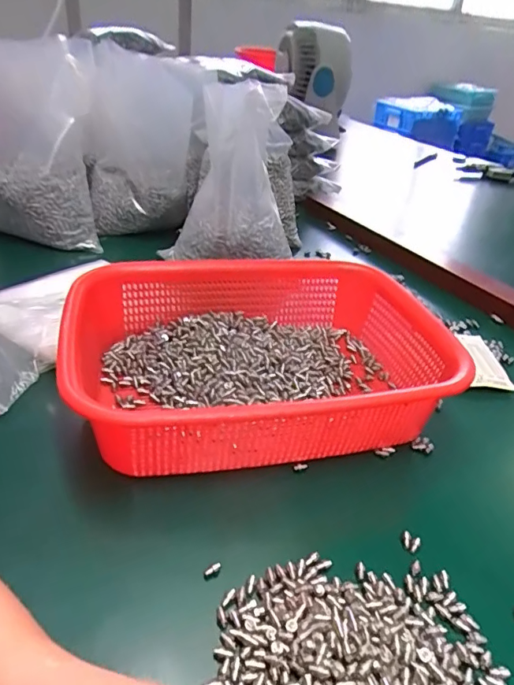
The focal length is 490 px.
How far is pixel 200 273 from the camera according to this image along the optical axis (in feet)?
1.468

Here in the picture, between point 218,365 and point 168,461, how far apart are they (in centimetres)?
11.5

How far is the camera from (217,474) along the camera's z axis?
334 mm

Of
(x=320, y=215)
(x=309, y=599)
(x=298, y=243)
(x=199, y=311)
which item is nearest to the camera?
(x=309, y=599)

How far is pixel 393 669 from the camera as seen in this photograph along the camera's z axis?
234 mm

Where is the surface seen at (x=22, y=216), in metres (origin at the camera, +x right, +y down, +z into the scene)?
(-0.285, -0.154, 0.590)

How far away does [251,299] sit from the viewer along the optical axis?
470mm

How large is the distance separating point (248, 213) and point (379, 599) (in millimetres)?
414

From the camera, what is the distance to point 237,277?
0.456 metres

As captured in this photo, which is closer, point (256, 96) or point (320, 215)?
point (256, 96)

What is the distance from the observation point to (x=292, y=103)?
752mm

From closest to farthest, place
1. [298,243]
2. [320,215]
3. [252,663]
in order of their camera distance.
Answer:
[252,663] → [298,243] → [320,215]

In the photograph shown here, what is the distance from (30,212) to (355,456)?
1.595ft

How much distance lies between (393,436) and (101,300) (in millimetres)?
264

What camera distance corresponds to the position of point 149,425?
272mm

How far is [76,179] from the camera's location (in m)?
0.613

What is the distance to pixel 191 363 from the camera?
0.404 m

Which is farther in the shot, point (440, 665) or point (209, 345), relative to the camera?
point (209, 345)

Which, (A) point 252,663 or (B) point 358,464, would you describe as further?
(B) point 358,464

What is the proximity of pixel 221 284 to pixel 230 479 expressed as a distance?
189mm

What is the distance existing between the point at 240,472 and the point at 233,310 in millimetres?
182

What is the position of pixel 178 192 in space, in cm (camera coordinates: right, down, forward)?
(-10.3, -19.8, 64.0)

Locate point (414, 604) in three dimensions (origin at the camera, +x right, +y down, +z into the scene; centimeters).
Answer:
(8.6, 14.4, 26.6)
